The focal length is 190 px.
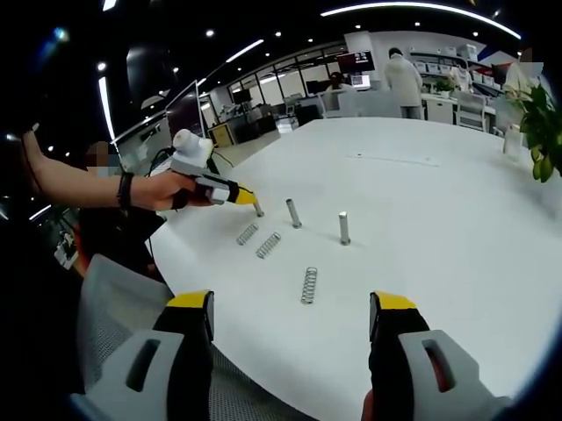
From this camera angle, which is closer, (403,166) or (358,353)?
(358,353)

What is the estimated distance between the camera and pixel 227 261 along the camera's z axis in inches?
12.72

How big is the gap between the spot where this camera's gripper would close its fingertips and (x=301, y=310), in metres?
0.111

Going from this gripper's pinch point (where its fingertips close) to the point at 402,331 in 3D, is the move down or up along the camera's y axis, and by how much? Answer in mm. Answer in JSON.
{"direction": "up", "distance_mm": 17}

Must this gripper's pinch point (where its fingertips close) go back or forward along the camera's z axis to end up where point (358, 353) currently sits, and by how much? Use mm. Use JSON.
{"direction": "forward", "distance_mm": 25}

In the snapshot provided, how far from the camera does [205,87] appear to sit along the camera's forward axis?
459.8cm

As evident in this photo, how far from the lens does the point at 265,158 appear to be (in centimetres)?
72.9

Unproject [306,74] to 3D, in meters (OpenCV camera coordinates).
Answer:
(0.553, -4.397, 4.628)

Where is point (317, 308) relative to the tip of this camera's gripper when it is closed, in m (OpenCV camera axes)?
(0.033, 0.058, 0.088)

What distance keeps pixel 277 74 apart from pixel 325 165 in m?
6.019

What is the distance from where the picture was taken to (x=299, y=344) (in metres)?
0.180

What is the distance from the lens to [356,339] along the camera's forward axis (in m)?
0.165

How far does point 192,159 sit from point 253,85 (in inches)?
246.20

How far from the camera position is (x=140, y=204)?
9.92 inches

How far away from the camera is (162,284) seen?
1.030 feet

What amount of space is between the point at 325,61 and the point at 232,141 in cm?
382.6

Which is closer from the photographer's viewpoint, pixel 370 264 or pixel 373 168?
pixel 370 264

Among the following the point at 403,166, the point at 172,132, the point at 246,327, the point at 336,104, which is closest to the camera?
the point at 246,327

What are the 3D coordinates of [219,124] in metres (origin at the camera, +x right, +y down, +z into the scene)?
(-1.997, -2.610, 4.641)

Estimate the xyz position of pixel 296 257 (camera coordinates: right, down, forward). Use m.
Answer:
(0.013, 0.068, 0.291)

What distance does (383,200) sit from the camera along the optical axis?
33.7 cm

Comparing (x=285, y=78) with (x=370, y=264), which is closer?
(x=370, y=264)

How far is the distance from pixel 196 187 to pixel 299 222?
19.8 cm

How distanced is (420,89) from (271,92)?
4.641m

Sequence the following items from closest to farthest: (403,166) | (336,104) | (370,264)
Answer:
1. (370,264)
2. (403,166)
3. (336,104)

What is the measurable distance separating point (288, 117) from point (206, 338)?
221.27 inches

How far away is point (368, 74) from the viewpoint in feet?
7.681
